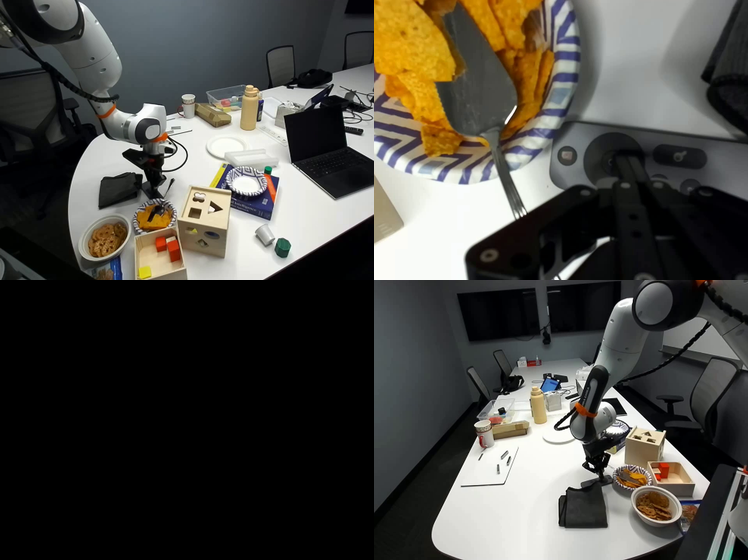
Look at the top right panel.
How far is it from the small grey remote near 728,167 over to the metal server near 480,89?
Answer:
158 millimetres
How far is it from point 527,180 over to point 427,13?
Answer:
118 millimetres
How far is it from point 699,39 over to point 707,114?
Answer:
46 millimetres
